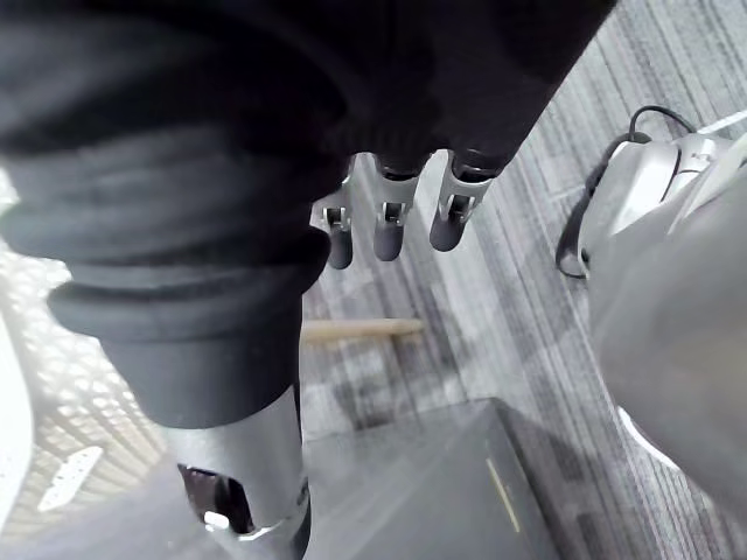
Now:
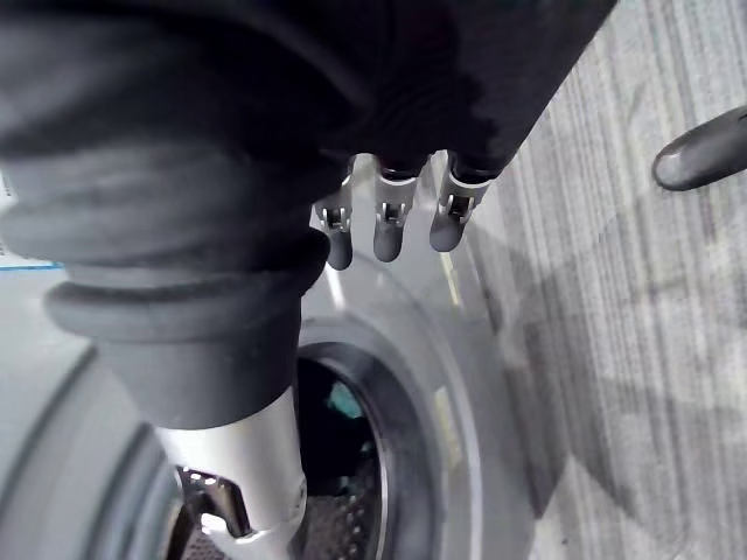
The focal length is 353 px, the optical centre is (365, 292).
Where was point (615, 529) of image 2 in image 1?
out of view
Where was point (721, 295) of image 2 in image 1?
out of view
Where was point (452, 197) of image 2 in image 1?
on the gripper
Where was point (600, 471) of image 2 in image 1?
out of view
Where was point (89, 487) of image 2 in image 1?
out of view
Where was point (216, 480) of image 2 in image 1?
on the gripper
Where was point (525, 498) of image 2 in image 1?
out of view
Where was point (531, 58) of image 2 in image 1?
on the gripper
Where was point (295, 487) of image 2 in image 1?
on the gripper
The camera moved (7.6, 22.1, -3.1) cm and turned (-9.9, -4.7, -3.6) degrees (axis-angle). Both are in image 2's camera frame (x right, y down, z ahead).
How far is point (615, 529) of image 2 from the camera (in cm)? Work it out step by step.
Same point in image 1: out of view, so can't triangulate
Estimated depth ≈ 57.7 cm
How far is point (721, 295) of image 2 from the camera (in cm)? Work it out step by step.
Same point in image 1: out of view, so can't triangulate
Estimated depth ≈ 46.2 cm
